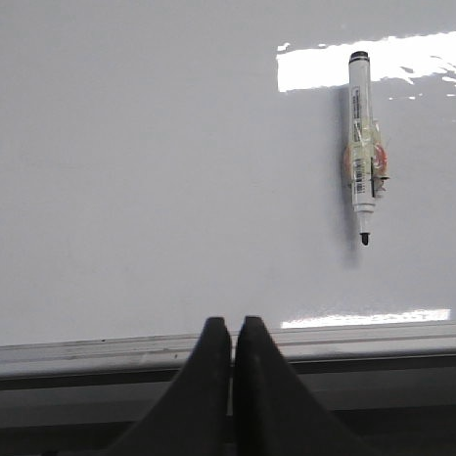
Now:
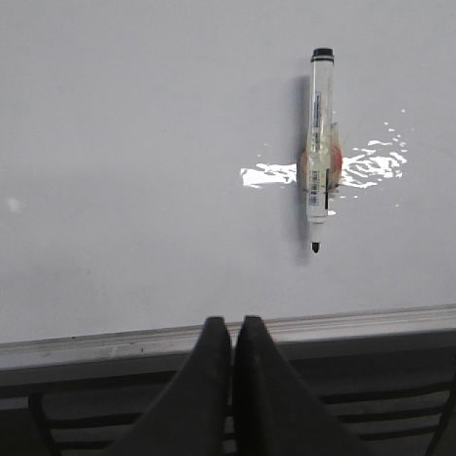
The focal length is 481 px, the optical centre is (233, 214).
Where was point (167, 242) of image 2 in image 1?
[208, 239]
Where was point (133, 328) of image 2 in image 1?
[168, 332]
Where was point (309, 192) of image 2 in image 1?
[354, 181]
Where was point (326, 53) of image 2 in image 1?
[362, 54]
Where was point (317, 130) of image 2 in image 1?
[358, 121]
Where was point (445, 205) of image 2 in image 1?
out of view
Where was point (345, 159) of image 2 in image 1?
[389, 160]
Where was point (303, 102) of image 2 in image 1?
[343, 109]
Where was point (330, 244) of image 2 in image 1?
[379, 244]
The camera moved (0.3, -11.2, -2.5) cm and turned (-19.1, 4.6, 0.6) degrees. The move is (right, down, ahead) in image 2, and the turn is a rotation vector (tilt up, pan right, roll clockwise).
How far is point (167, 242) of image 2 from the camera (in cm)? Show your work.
In image 1: (208, 239)
Lens distortion: small
Without the rotation = (208, 239) rotated by (19.1, -4.6, -0.6) degrees = (166, 75)
Shift in y = 75 − 242 = -167 px
Pixels from centre = 75 − 214 = -139 px
Depth = (focal length × move down − pixels from centre × move ahead) ÷ shift = (481 × (-11.2) − (-139) × (-2.5)) ÷ (-167) = (-5387.2 − 347.5) ÷ (-167) = -5734.7 ÷ (-167) = 34.3 cm
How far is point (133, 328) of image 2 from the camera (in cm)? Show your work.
In image 1: (168, 332)
Lens distortion: small
Without the rotation = (168, 332) rotated by (19.1, -4.6, -0.6) degrees = (130, 171)
Shift in y = 171 − 328 = -157 px
Pixels from centre = 171 − 214 = -43 px
Depth = (focal length × move down − pixels from centre × move ahead) ÷ shift = (481 × (-11.2) − (-43) × (-2.5)) ÷ (-157) = (-5387.2 − 107.5) ÷ (-157) = -5494.7 ÷ (-157) = 35.0 cm
